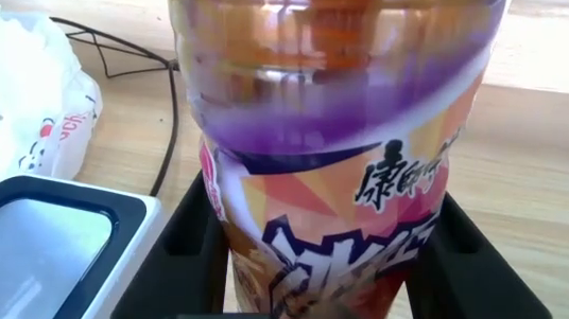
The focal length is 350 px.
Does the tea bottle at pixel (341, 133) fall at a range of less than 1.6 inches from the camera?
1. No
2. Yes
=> 1. No
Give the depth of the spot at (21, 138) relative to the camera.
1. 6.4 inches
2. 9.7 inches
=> 2. 9.7 inches
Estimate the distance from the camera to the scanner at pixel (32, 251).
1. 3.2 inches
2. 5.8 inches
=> 2. 5.8 inches
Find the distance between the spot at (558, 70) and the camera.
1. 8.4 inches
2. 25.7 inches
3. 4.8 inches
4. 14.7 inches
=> 4. 14.7 inches
